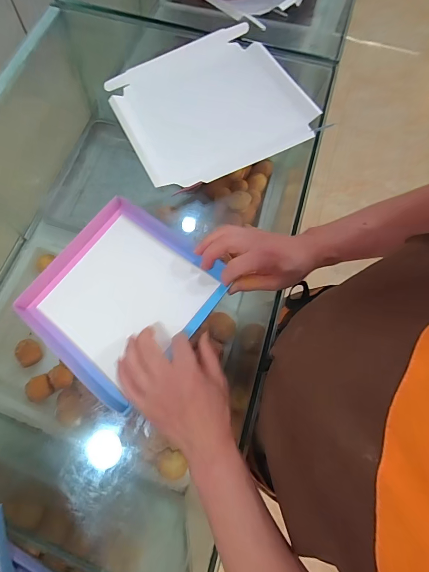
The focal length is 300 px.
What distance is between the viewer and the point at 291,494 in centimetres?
30.1

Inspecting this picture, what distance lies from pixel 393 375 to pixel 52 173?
1474 millimetres

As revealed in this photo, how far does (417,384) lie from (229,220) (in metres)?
0.616

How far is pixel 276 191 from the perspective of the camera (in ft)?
2.890

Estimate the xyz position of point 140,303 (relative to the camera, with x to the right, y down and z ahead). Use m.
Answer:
(-0.109, 0.021, 0.416)

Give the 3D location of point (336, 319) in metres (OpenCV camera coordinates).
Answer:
(0.109, 0.028, 0.314)

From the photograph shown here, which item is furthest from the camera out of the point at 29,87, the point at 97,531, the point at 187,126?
the point at 29,87

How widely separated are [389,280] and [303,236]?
14.8 centimetres

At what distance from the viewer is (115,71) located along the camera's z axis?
739mm

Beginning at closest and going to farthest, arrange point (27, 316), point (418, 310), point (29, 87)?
point (418, 310)
point (27, 316)
point (29, 87)

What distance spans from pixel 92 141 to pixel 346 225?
79.6 cm

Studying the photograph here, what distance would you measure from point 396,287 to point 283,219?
61.3 centimetres

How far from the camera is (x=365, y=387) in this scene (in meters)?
0.249

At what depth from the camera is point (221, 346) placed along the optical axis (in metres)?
0.689

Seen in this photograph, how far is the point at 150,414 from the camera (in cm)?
32.5

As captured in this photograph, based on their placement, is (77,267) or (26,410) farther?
(26,410)

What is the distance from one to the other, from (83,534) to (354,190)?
2011mm

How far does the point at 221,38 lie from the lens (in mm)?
585

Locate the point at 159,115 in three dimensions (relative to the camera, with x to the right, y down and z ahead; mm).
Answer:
(-104, -315, 521)

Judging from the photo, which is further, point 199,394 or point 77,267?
point 77,267

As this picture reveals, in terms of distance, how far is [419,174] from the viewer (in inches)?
81.51

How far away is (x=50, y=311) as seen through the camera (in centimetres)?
40.3
